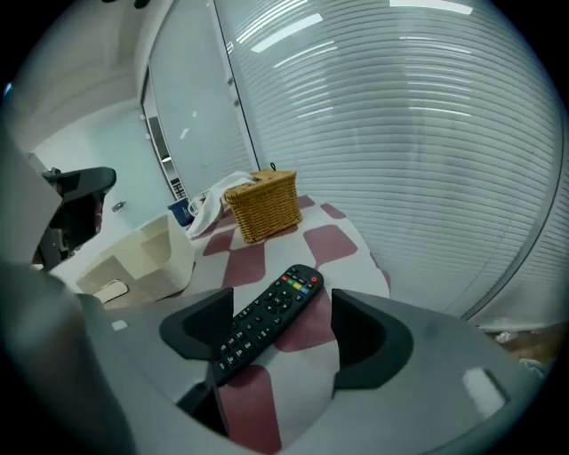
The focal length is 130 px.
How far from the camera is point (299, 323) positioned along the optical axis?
0.358 ft

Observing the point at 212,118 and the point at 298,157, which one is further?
the point at 212,118

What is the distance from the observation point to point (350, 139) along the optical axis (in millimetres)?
297

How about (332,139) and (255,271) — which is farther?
(332,139)

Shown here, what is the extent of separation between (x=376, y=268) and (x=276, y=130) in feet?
1.54

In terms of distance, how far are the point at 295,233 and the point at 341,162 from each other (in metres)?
0.27

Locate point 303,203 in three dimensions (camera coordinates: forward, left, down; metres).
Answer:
(0.344, -0.053, -0.056)

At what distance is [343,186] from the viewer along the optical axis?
0.38m

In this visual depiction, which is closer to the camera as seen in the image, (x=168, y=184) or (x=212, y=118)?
(x=212, y=118)

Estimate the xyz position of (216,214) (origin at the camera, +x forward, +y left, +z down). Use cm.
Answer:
(30.3, 16.1, -2.4)

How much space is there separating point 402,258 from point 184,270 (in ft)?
1.99

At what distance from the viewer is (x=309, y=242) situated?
20.9 cm

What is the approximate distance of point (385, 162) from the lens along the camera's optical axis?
0.910 feet

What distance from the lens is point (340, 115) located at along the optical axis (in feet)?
0.90

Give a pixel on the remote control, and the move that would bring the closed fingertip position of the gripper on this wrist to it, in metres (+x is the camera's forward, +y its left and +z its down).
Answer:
(268, 319), offset (-0.002, 0.007, 0.032)

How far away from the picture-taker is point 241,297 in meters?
0.15

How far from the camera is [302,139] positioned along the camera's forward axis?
0.37 m

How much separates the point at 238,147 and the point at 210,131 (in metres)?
0.23
